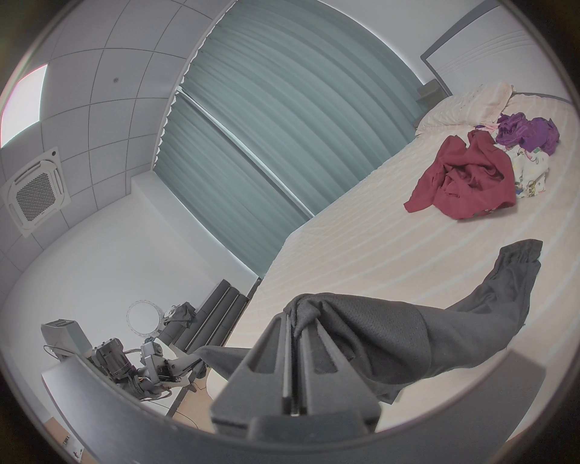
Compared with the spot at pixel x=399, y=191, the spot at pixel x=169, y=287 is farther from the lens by 1268 millimeters.
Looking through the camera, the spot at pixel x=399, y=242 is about 418 millimeters away.
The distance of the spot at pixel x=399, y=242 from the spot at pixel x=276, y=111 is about 1604 millimeters.
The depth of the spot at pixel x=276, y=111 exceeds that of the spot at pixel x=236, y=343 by 647 millimeters.
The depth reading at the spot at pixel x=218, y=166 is 1847 millimeters.
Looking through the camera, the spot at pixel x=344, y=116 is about 1196 millimeters away.
